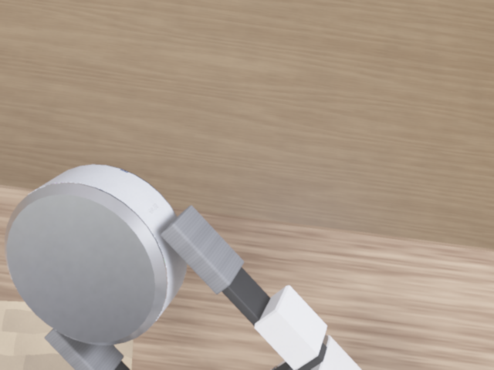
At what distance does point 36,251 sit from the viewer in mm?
316

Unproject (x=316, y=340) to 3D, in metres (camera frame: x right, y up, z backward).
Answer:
(0.032, -0.071, -0.305)

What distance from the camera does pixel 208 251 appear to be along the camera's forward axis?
303mm

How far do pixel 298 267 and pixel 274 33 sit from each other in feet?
3.48

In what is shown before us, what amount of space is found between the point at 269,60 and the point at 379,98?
24.5cm

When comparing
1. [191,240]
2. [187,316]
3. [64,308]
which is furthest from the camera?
[187,316]

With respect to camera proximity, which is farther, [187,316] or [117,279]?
[187,316]

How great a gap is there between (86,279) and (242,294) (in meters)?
0.07

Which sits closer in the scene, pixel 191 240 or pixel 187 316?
pixel 191 240

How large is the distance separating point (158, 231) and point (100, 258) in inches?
1.16

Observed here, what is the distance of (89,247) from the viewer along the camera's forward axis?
306 millimetres

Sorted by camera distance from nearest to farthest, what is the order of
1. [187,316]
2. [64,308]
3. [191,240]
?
[191,240], [64,308], [187,316]

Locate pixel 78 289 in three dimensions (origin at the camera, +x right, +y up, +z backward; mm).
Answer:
(-80, -49, -317)

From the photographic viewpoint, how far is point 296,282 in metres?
0.43

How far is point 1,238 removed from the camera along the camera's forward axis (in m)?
0.43

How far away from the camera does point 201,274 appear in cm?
30.1

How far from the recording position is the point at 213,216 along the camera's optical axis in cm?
43.7

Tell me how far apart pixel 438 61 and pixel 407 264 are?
1088mm

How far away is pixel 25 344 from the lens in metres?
0.42

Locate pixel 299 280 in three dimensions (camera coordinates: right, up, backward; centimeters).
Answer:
(3.4, -6.2, -43.4)

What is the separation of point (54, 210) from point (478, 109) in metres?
1.27

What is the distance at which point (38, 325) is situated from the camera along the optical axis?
42.2cm

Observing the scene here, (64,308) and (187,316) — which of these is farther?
(187,316)
